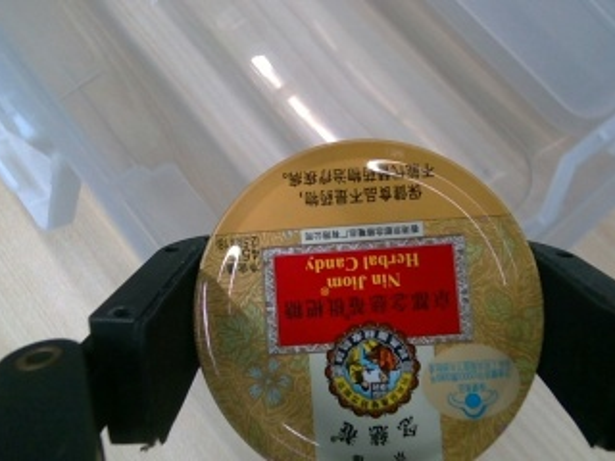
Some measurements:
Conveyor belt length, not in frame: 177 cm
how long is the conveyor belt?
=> The conveyor belt is 177 cm long.
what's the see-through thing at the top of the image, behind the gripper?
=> a clear plastic container
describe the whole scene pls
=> Two black gripper fingers are on either side of a round gold tin with a red label, which appears upside down. Behind it is a clear plastic bin sitting on a light wood-look surface.
Work out how far the spot at pixel (481, 223) is from the camera's viewpoint. Use cm.
=> 7.6
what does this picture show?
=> A robot gripper holds a round gold candy tin upside down in view, above a clear plastic container.
